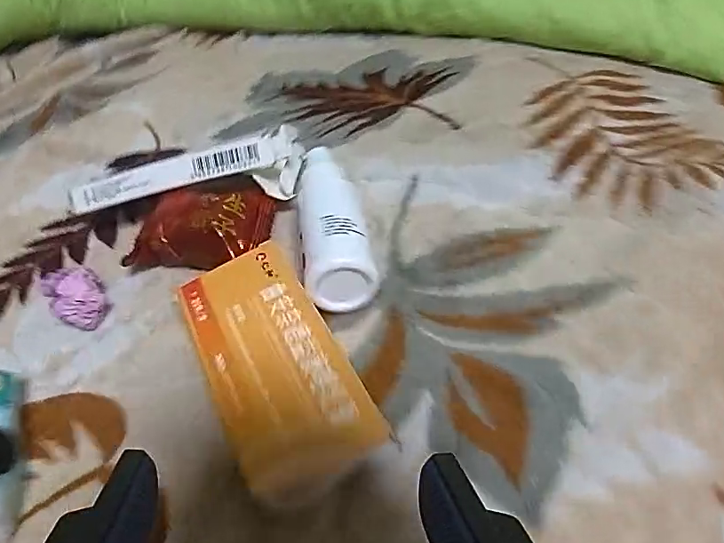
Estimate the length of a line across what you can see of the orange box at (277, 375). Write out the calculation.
True size ≈ 4.8 cm
Edges: (215, 412), (338, 340)
Size in the image = sqrt((338 - 215)^2 + (412 - 340)^2) = 143 px
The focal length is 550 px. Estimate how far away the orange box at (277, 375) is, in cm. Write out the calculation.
Depth = focal length * true size / size in the image = 550 * 4.8 / 143 = 18.5 cm
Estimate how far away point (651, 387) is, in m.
0.163
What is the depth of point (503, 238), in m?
0.227
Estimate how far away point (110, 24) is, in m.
0.466
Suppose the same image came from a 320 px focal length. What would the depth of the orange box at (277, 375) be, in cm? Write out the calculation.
Depth = focal length * true size / size in the image = 320 * 4.8 / 143 = 10.7 cm
